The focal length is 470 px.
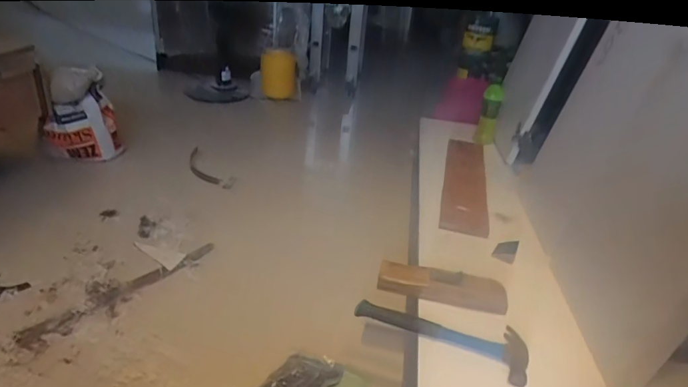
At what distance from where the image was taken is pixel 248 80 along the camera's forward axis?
2591 millimetres

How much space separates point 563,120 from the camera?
1.035 m

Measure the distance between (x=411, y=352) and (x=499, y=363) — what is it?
200 millimetres

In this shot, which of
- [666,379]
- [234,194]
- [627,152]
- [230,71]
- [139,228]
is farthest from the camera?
[230,71]

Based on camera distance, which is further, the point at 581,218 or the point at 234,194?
the point at 234,194

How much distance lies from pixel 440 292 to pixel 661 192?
22.60 inches

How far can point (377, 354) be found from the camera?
907 mm

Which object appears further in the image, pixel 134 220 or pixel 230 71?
pixel 230 71

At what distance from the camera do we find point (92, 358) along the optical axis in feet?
2.778

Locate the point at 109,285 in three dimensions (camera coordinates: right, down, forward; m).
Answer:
(-0.502, 0.197, 1.017)

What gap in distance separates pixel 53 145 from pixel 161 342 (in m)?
0.999

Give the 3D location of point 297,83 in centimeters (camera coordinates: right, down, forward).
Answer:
(-25.8, -61.0, 263.5)

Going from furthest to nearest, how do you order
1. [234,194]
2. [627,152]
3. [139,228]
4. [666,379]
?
[234,194] → [139,228] → [627,152] → [666,379]

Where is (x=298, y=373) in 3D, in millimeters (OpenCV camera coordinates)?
(-76, 297, 782)

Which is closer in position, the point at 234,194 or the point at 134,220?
the point at 134,220

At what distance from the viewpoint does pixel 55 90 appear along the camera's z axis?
1.503 m

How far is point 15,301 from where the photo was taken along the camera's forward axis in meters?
0.961

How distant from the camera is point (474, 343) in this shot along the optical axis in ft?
2.529

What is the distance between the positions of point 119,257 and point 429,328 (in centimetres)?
75.4

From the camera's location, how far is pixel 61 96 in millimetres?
1522

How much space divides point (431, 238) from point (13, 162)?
1.299 metres

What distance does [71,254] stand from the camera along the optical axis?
3.718 ft

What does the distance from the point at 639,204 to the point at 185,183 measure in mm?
1243
